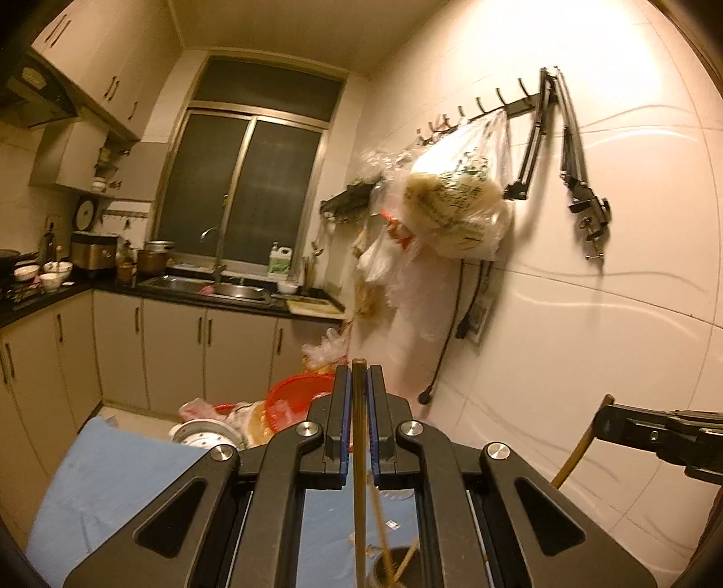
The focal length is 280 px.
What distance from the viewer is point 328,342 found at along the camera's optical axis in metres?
1.192

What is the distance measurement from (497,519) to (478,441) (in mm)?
569

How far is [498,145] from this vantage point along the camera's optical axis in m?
0.481

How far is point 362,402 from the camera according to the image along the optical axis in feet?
0.347

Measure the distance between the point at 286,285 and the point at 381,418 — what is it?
166.3cm

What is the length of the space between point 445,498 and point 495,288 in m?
0.562

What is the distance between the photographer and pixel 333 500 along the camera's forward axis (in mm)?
384

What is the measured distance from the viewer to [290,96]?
1633mm

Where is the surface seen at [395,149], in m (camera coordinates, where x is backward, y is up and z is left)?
(-1.137, 0.695, -0.164)

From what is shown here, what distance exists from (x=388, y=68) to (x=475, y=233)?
65.97 inches

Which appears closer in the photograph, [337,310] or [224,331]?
[224,331]

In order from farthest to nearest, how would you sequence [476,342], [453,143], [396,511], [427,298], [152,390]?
[152,390] > [427,298] > [476,342] > [453,143] > [396,511]

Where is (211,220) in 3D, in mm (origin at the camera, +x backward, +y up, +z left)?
(-1670, 559, 1029)

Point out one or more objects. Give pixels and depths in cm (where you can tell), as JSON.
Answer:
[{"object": "dark cup", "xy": [398, 568]}, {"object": "chopstick", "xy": [359, 475], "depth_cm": 11.8}, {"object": "blue cloth", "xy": [113, 475]}]

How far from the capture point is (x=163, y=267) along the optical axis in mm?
1441

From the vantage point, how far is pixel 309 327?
1.391 meters

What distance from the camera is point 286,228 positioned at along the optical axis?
1877mm

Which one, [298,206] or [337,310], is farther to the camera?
[298,206]
